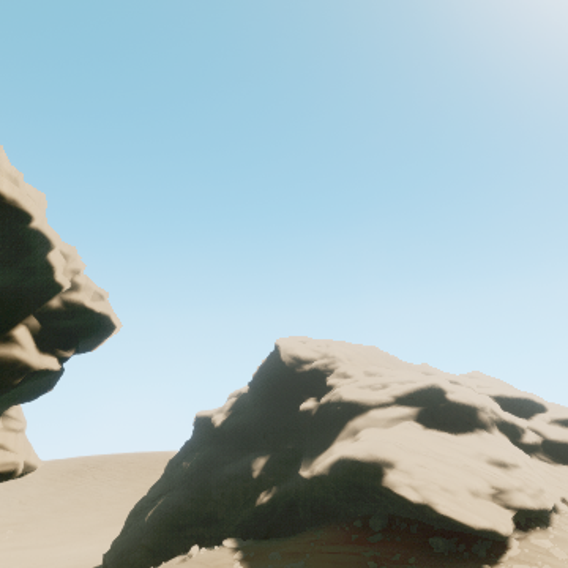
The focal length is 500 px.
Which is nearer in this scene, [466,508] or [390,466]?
[466,508]

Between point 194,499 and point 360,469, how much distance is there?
1925 centimetres

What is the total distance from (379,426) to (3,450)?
2859 cm

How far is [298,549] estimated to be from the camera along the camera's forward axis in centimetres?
3158

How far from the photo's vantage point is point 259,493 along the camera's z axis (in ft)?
130

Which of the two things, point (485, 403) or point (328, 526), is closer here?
point (328, 526)

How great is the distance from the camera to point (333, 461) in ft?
115

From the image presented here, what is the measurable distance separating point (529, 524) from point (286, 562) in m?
15.4

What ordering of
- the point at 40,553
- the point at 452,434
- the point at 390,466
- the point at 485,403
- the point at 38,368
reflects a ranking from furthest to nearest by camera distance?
1. the point at 40,553
2. the point at 485,403
3. the point at 452,434
4. the point at 390,466
5. the point at 38,368

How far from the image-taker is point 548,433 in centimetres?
3854

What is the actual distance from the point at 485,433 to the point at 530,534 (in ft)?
32.2

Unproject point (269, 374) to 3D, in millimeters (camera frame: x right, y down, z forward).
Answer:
(-1278, 10151, 54532)

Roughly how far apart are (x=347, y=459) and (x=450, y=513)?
9013 mm

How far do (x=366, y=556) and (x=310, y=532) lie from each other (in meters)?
6.50

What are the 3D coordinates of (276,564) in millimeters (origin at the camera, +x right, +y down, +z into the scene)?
(-388, 18166, 30912)

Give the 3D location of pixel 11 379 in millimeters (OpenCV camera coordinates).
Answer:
(-6034, 2302, 12374)

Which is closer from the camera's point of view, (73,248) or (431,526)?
(73,248)

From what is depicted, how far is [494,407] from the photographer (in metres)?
38.0

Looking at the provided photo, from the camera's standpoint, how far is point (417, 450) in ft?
108

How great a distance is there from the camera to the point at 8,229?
32.9ft

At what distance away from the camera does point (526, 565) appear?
2273 cm

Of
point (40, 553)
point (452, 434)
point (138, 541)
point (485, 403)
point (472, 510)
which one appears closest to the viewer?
point (472, 510)

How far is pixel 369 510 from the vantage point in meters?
32.6
